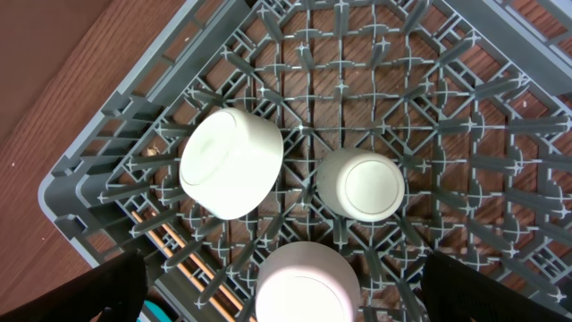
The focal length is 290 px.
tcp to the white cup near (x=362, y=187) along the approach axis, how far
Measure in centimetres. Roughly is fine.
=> About 14 centimeters.
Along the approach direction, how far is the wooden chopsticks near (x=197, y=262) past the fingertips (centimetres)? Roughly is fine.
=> About 22 centimeters.
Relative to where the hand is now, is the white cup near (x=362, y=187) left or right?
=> Right.
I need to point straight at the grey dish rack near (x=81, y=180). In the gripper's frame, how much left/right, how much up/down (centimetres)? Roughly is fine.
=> Left: 25 centimeters, down: 10 centimeters.
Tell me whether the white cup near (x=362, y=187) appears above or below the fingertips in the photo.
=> Above.
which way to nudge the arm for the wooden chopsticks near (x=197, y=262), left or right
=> Left.
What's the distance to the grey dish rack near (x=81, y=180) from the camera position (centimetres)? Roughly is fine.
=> About 36 centimeters.
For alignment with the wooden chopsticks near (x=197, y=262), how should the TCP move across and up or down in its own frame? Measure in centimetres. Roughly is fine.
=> Left: 11 centimeters, down: 21 centimeters.
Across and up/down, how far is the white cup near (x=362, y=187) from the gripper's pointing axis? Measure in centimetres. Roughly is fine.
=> Right: 7 centimeters, down: 5 centimeters.
